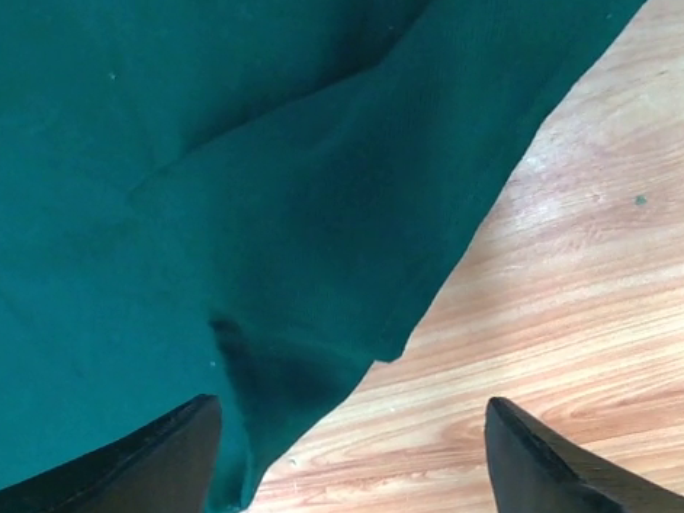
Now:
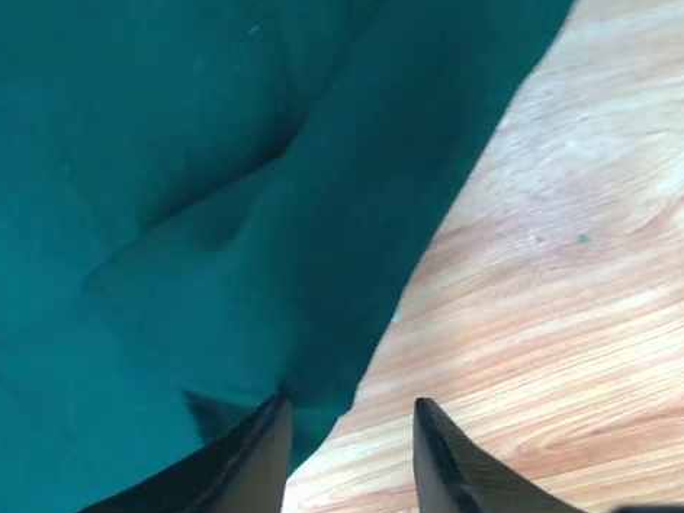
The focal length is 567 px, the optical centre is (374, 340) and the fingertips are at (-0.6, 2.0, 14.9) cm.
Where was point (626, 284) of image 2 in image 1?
[676, 251]
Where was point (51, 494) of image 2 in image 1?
[53, 436]
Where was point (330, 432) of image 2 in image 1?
[358, 384]
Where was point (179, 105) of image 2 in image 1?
[243, 14]
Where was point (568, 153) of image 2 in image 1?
[639, 108]
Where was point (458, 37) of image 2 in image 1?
out of view
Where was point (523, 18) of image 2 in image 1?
out of view
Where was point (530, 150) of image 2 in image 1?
[602, 101]
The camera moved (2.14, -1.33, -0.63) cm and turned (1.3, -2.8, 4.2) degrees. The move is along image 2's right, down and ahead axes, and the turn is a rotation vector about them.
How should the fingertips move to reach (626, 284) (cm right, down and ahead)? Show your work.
In image 1: (676, 251)
Lens distortion: small
Corrected for the turn = (676, 251) rotated by (-1.3, 2.8, -4.2) degrees = (704, 238)
Parallax in x = 704 − 626 = 78 px
Pixels from centre = 704 − 374 = 330 px
Depth = (focal length × move right − pixels from centre × move ahead) / parallax = (567 × 2.14 − 330 × (-0.63)) / 78 = (1213.38 − (-207.9)) / 78 = 1421.28 / 78 = 18.2 cm
Right of the camera = (x − centre x) × depth / focal length = (626 − 374) × 18.2 / 567 = 8.1 cm
Down from the camera = (y − centre y) × depth / focal length = (284 − 340) × 18.2 / 567 = -1.8 cm
Offset = (right, down, depth) − fingertips = (8.1, -1.8, 18.2) − (-0.6, 2.0, 14.9) = (8.7, -3.8, 3.3) cm
Between the fingers? no
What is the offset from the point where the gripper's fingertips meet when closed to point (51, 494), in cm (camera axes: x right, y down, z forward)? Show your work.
In image 1: (53, 436)
Lens distortion: small
Corrected for the turn = (53, 436) rotated by (-1.3, 2.8, -4.2) degrees = (95, 468)
Parallax in x = 95 − 51 = 44 px
Pixels from centre = 95 − 374 = -279 px
Depth = (focal length × move right − pixels from centre × move ahead) / parallax = (567 × 2.14 − (-279) × (-0.63)) / 44 = (1213.38 − 175.77) / 44 = 1037.61 / 44 = 23.6 cm
Right of the camera ≈ -13.6 cm
Down from the camera ≈ 6.5 cm
Offset = (right, down, depth) − fingertips = (-13.6, 6.5, 23.6) − (-0.6, 2.0, 14.9) = (-13.0, 4.5, 8.7) cm
Between the fingers? no
